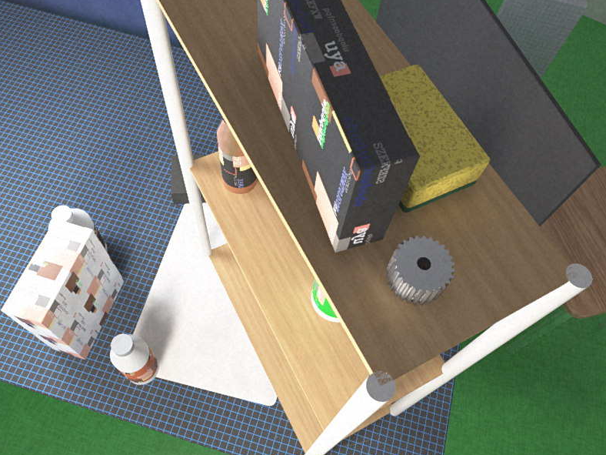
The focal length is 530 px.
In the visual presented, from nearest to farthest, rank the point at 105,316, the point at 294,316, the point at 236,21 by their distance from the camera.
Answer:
the point at 236,21
the point at 294,316
the point at 105,316

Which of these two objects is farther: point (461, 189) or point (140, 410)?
point (140, 410)

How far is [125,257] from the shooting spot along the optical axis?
97.9 centimetres

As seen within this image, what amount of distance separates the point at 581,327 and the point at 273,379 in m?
1.498

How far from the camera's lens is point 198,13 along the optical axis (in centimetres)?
46.1

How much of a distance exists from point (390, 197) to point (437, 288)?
2.62 inches

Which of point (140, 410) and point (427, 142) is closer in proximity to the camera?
point (427, 142)

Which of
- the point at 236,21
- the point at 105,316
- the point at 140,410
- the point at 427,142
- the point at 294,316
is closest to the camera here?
the point at 427,142

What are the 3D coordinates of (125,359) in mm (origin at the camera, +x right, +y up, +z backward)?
(-257, -192, -771)

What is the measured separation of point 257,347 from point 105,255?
29.2 centimetres

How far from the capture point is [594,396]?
71.86 inches

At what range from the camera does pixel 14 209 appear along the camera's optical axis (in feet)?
3.313

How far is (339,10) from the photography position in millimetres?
329

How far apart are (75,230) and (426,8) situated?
0.623 metres

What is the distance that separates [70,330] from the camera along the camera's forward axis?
0.803m

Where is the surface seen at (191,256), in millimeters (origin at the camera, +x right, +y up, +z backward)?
(-206, -54, -988)

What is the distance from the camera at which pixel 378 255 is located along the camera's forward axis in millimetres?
365

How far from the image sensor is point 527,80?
2.112ft

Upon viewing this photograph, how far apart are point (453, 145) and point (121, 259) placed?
29.75 inches

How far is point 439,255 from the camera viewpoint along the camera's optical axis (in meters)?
0.343

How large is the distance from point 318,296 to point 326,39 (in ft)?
1.132

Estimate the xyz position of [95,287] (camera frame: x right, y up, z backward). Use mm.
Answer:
(-330, -96, -847)

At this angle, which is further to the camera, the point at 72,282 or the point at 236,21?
the point at 72,282
